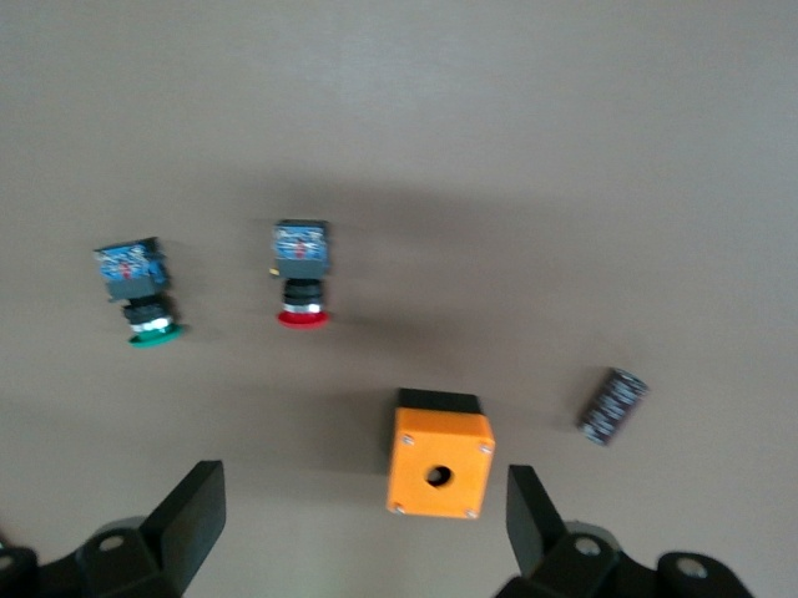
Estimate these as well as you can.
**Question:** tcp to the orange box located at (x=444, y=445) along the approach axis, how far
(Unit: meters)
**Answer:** ~0.191 meters

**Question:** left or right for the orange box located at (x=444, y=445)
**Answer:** Right

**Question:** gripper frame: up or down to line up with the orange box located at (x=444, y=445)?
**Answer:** Down

